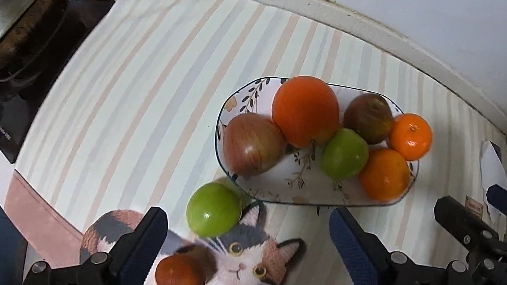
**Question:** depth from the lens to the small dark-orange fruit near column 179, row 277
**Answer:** 19.8 centimetres

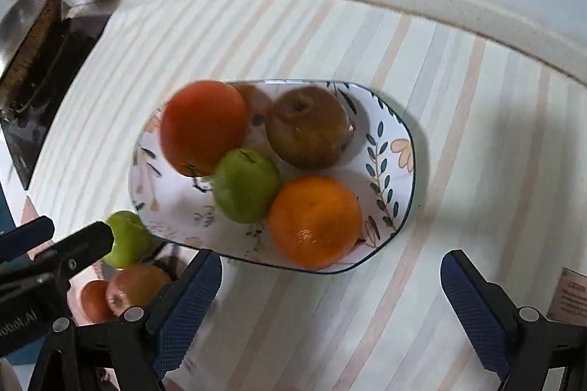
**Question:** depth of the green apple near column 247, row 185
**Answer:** 19.8 centimetres

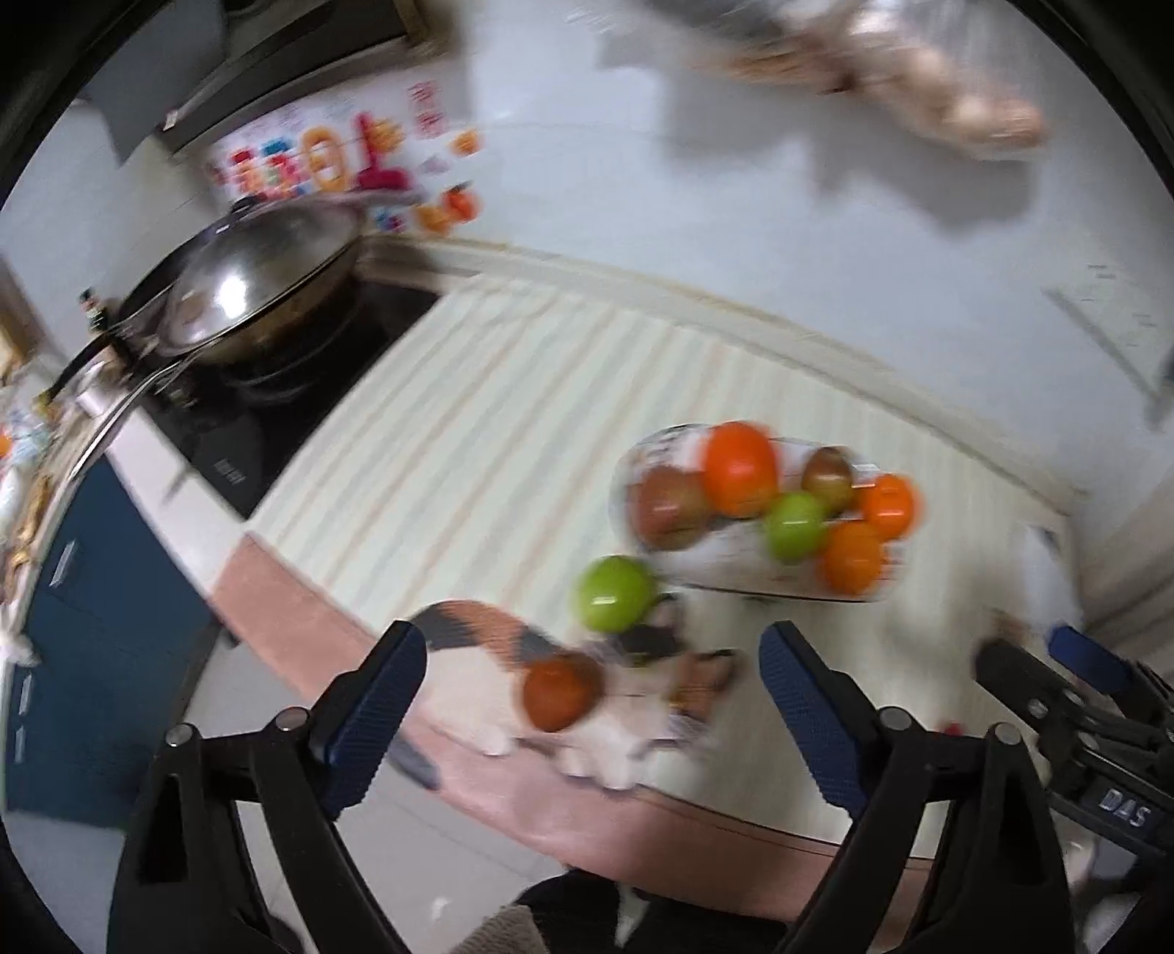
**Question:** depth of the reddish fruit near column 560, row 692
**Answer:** 27.3 centimetres

